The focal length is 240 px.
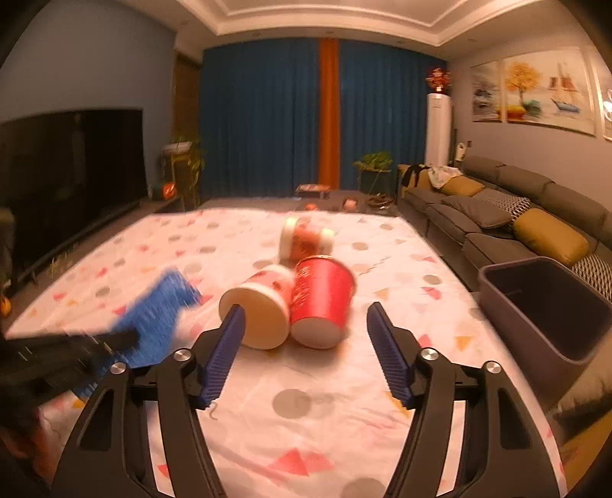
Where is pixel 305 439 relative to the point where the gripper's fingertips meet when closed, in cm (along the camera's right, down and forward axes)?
(-0.1, 10.6, 0.8)

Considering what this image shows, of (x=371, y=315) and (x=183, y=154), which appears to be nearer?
(x=371, y=315)

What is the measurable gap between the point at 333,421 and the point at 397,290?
0.213 metres

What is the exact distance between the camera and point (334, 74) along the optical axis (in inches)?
97.72

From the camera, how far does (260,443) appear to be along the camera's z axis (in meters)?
0.132

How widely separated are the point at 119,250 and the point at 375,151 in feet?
10.366

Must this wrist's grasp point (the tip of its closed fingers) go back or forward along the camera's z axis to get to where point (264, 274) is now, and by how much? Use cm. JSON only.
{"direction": "forward", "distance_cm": 10.0}

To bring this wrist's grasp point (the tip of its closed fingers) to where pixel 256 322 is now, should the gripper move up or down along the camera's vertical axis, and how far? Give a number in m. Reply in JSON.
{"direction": "down", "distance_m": 0.029}

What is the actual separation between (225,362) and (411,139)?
3.490 meters

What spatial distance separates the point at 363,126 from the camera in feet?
9.120

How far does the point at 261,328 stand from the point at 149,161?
2.372m

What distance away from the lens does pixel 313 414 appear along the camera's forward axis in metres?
0.158

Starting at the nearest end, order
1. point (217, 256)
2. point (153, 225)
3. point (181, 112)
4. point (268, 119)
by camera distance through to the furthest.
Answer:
point (217, 256), point (153, 225), point (181, 112), point (268, 119)

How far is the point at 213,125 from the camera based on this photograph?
2.796 metres

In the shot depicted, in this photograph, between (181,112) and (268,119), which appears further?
(268,119)

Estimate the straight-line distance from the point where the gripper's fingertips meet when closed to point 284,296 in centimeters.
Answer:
8.7

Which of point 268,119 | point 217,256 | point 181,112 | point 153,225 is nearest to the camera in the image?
point 217,256

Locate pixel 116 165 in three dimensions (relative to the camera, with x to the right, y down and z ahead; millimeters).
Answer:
(-1404, -635, 1258)

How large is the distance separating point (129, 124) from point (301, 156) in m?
2.192

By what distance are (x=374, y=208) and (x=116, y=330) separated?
93.7 cm

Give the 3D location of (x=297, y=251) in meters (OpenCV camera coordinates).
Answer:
(-0.011, 0.001, 0.357)

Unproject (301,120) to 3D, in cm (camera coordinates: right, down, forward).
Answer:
(-4.0, -170.9, 278.1)

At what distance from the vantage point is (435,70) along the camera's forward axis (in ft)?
7.154

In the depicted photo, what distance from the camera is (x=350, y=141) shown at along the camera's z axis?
2883mm

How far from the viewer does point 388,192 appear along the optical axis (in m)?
1.297

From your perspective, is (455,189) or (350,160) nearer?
(455,189)

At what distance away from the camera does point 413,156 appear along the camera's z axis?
2.891 m
